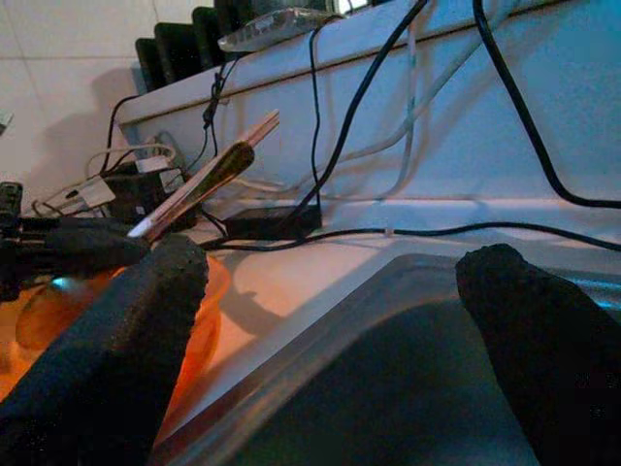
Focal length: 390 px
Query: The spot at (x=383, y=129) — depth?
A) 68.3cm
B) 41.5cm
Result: B) 41.5cm
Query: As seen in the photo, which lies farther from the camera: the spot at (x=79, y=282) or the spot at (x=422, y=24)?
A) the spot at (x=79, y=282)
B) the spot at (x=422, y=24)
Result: B) the spot at (x=422, y=24)
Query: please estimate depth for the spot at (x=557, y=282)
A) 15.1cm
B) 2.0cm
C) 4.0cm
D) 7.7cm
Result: D) 7.7cm
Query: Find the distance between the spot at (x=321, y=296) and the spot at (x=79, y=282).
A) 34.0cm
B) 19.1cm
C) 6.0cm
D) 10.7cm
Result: B) 19.1cm
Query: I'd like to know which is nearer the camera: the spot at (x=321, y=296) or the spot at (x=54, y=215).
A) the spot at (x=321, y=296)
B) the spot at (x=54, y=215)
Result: A) the spot at (x=321, y=296)
